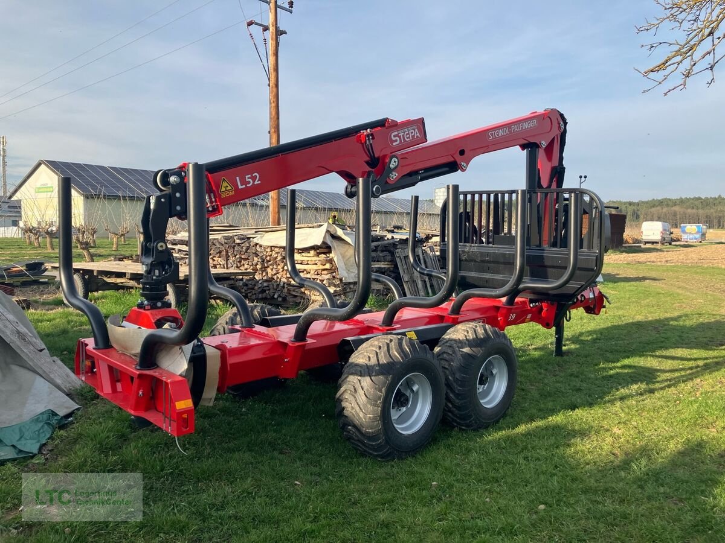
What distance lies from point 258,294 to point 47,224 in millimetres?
16961

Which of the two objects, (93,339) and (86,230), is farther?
(86,230)

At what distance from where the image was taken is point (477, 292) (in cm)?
478

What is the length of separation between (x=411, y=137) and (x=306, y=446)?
2.90 meters

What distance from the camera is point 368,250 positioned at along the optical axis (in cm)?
359

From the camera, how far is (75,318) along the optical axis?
831 centimetres

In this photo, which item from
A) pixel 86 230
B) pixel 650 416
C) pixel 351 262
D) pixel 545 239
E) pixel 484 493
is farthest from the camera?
pixel 86 230

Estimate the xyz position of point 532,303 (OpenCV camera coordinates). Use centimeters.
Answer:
(186, 35, 597)

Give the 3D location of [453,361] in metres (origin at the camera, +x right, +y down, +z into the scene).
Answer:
(0.73, 0.72, 4.38)

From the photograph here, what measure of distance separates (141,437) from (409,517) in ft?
7.01

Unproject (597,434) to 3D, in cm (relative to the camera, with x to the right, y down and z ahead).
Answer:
(194, 134, 450)

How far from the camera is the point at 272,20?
14.7 meters

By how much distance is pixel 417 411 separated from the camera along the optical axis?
418 cm

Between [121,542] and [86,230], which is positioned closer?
[121,542]

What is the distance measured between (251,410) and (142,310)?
1607 mm

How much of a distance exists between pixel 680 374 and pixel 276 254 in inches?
261

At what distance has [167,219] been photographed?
12.0ft

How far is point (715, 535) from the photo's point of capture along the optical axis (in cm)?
306

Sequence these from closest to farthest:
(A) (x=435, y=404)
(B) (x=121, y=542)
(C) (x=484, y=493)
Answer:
(B) (x=121, y=542) → (C) (x=484, y=493) → (A) (x=435, y=404)

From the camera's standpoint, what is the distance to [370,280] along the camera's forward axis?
362cm

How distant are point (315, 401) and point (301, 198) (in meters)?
30.6

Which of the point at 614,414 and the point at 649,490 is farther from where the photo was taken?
the point at 614,414

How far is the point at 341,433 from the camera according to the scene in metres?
4.40
